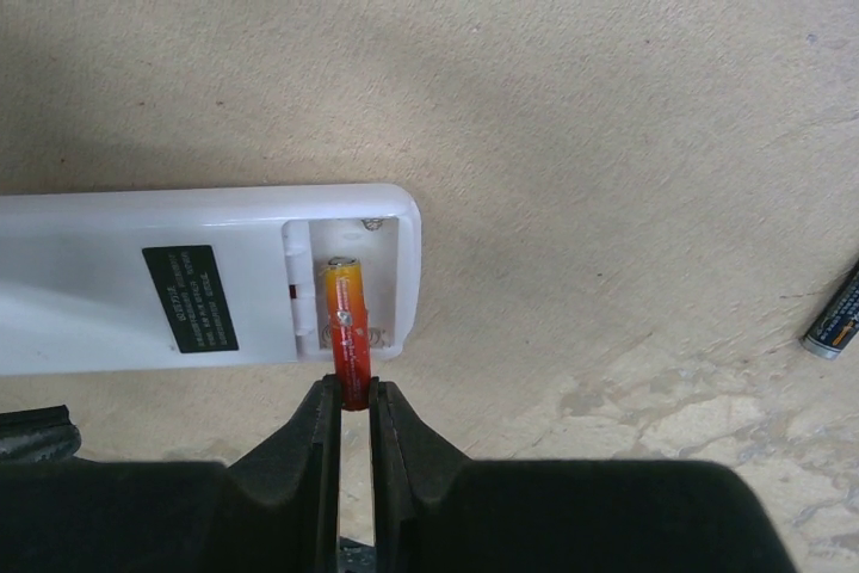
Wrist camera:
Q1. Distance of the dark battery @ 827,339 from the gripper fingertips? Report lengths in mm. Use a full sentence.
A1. The straight-line distance between the gripper tips and the dark battery @ 827,339 is 154 mm.

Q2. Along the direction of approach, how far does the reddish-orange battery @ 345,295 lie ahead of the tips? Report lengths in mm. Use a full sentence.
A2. The approach-axis offset between the TCP and the reddish-orange battery @ 345,295 is 13 mm.

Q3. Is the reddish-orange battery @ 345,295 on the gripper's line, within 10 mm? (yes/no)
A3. No.

